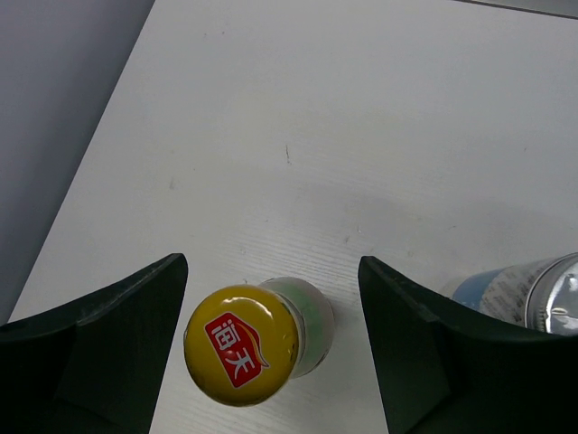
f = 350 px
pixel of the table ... (299,108)
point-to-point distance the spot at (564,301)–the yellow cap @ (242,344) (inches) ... 4.5
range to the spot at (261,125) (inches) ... 12.7
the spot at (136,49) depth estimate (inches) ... 14.3
